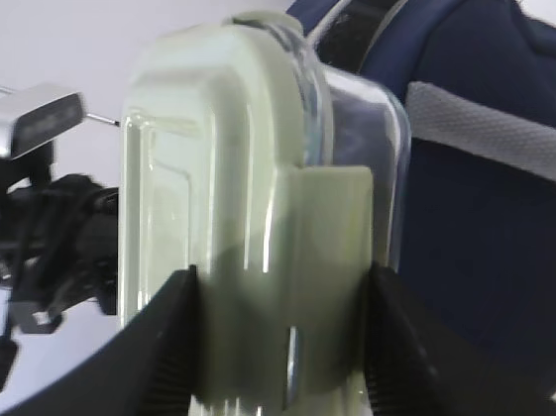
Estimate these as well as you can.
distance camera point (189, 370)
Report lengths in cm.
Around 10.1 cm.
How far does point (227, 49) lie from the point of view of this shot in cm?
Around 10.9 cm.
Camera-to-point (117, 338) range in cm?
Around 8.5 cm.
